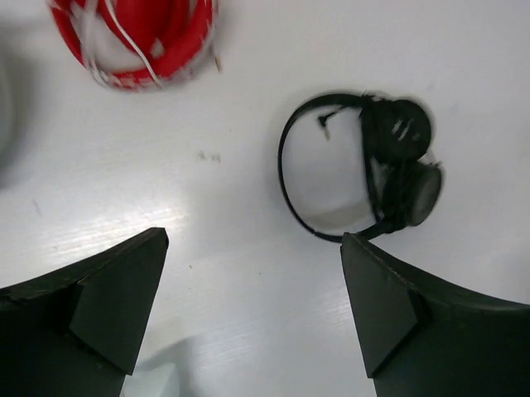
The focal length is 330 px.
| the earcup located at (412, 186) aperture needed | 0.055 m |
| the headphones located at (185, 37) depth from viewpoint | 0.287 m |
